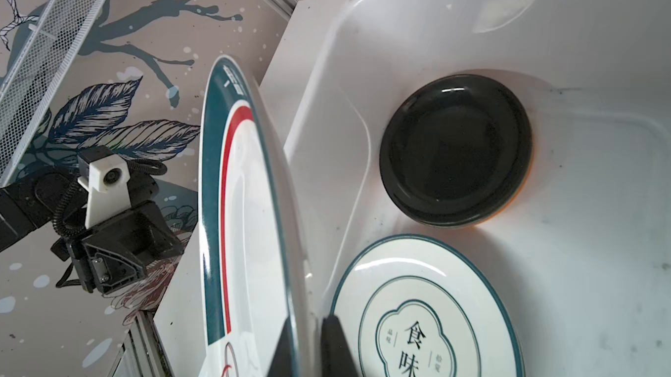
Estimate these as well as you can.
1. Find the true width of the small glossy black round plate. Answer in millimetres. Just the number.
146
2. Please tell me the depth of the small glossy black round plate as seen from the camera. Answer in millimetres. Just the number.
340
